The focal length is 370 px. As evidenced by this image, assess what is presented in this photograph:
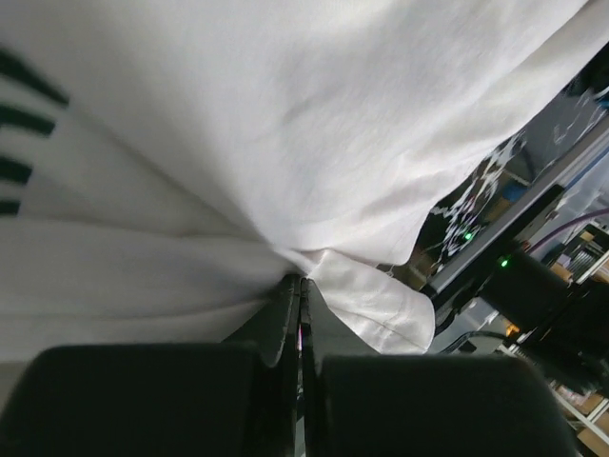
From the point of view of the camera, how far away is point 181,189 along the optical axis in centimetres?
9.5

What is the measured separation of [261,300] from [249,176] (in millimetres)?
51

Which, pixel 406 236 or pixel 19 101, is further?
pixel 406 236

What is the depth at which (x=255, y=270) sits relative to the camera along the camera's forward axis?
0.126 m

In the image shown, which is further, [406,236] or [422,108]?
[406,236]

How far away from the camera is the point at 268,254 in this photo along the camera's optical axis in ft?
0.414

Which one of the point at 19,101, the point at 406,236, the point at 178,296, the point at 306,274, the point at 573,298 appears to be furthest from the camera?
the point at 573,298

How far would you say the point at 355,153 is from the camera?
12.1 cm

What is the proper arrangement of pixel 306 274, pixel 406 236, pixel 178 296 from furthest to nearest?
1. pixel 406 236
2. pixel 306 274
3. pixel 178 296

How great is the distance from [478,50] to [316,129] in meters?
0.069

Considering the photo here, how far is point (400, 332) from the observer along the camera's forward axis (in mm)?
199

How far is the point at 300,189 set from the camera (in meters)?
0.118

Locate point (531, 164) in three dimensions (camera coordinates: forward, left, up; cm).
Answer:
(26.9, -16.5, 5.0)

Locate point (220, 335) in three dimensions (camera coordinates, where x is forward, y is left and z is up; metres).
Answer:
(0.128, 0.030, -0.036)

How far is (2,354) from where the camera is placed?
9.0cm

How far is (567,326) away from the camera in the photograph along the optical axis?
304 mm

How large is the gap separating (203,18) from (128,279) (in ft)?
0.222

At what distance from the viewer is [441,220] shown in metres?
0.223

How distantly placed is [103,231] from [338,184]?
0.072 meters

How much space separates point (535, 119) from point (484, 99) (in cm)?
8.3

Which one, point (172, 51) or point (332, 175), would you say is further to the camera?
point (332, 175)

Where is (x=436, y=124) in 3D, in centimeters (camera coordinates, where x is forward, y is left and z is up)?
(13.8, -4.9, 4.0)

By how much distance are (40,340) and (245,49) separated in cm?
8.8
